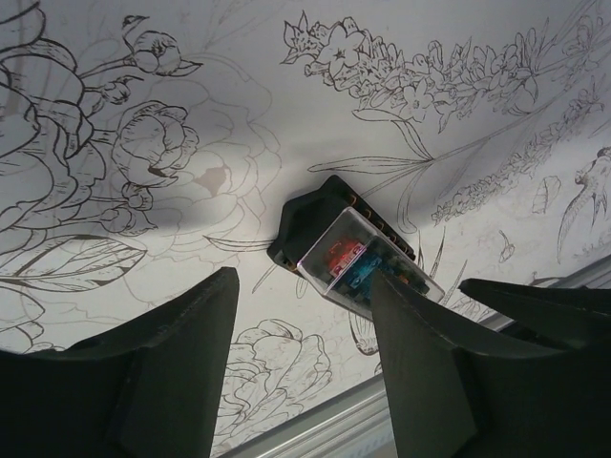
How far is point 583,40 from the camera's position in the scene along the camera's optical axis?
22.4cm

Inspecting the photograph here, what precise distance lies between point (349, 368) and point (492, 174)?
0.18 meters

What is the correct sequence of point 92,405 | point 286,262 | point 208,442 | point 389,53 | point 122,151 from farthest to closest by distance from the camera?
point 286,262 → point 389,53 → point 122,151 → point 208,442 → point 92,405

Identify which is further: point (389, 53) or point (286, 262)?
point (286, 262)

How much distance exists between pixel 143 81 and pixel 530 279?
0.42m

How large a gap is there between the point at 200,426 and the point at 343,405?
0.27 m

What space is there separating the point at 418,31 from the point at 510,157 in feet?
0.44

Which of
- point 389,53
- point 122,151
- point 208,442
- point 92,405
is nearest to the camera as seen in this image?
point 92,405

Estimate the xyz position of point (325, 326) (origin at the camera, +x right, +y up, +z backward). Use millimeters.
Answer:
(13, -65, -252)

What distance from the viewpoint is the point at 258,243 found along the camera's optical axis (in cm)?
18.3

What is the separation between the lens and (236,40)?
0.13 metres

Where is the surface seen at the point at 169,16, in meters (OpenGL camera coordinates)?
(-0.042, 0.066, -0.115)

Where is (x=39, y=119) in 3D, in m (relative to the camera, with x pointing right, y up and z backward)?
(-0.081, 0.034, -0.112)

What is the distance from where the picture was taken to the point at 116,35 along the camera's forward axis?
0.11 meters

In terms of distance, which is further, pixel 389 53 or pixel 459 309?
pixel 459 309

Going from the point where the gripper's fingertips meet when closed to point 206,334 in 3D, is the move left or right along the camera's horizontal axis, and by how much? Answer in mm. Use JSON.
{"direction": "left", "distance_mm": 22}

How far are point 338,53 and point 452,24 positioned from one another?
0.205ft

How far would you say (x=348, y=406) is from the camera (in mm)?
346

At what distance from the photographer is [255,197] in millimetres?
167

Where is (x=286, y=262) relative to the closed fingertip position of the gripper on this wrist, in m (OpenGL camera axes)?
(-0.004, 0.001, -0.041)

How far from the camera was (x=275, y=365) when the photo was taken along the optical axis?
24.8 centimetres

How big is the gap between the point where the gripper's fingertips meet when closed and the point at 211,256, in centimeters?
4.4

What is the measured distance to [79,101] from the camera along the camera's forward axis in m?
0.12

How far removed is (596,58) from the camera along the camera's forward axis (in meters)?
0.24

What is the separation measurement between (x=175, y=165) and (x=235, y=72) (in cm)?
4.1

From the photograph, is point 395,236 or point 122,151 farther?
point 395,236

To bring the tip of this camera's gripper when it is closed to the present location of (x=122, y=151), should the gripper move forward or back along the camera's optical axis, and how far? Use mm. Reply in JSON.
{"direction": "back", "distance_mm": 21}
